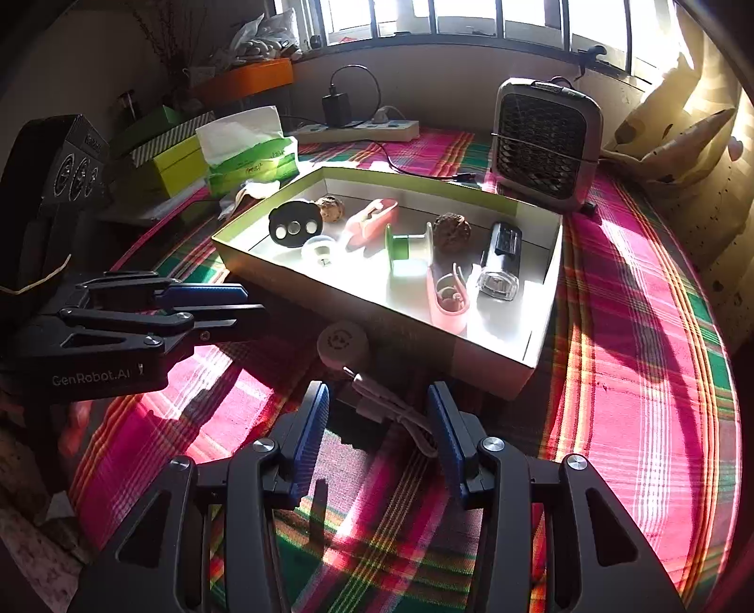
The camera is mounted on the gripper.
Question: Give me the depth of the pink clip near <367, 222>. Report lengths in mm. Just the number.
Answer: 225

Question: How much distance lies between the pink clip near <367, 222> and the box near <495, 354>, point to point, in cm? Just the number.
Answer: 15.4

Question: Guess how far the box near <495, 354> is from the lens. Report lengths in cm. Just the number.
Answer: 11.5

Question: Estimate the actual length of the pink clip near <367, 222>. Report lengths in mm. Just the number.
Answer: 51

